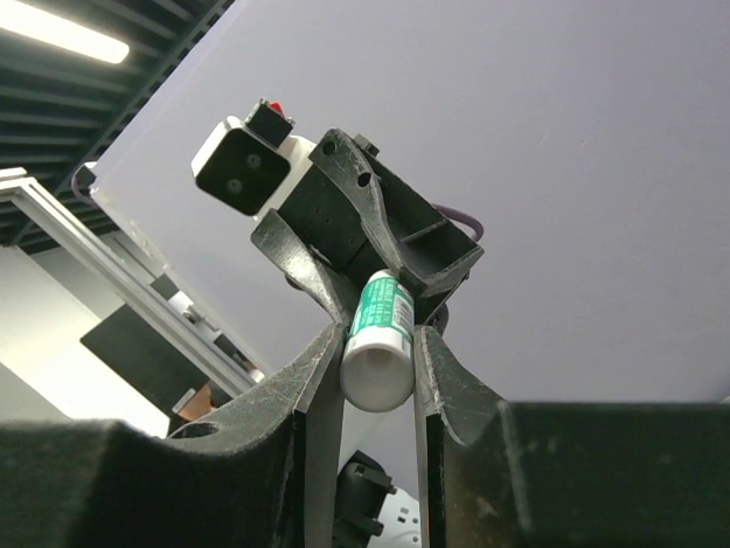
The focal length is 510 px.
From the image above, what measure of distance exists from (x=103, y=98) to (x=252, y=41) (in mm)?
2891

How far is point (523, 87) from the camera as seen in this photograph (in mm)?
647

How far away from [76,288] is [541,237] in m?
3.691

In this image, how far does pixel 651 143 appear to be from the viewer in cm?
63.3

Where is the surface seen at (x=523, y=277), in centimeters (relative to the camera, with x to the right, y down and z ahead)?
(23.0, 0.5, 71.6)

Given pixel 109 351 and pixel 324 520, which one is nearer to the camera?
pixel 324 520

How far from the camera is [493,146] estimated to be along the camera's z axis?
676 millimetres

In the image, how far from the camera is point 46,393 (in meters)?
2.927

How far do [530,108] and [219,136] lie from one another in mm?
490

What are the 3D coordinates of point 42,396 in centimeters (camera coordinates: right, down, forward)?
(-176.3, 67.3, 290.2)

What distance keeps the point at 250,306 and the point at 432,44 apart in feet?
1.568

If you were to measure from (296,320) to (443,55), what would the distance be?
45.0cm

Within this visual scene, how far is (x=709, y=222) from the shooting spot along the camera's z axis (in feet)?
2.122

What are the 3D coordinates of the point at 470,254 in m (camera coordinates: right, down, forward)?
(0.051, -0.010, 0.241)

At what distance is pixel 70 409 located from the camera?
2.952 metres

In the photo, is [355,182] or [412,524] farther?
[412,524]

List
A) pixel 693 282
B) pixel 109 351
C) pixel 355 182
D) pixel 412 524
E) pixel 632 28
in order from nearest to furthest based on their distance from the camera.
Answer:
pixel 355 182 < pixel 412 524 < pixel 632 28 < pixel 693 282 < pixel 109 351

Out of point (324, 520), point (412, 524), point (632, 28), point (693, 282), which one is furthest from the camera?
point (693, 282)

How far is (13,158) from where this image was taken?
9.538 feet

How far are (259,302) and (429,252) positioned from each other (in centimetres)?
61.8

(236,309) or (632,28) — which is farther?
(236,309)

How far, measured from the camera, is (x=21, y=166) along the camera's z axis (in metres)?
3.014

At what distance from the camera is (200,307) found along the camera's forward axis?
2.791 feet
